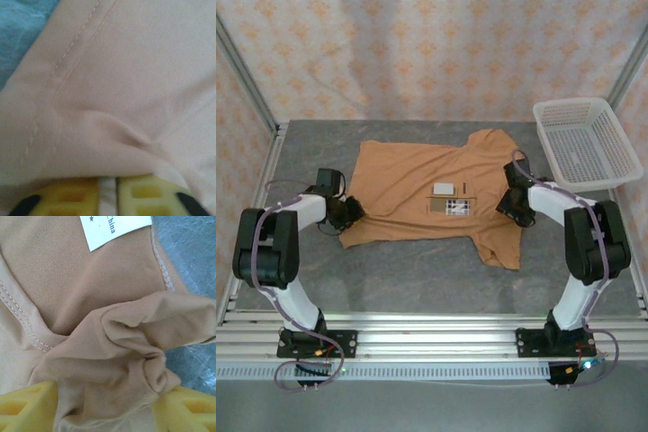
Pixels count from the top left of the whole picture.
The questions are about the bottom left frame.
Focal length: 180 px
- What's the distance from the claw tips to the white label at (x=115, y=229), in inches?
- 3.3 in
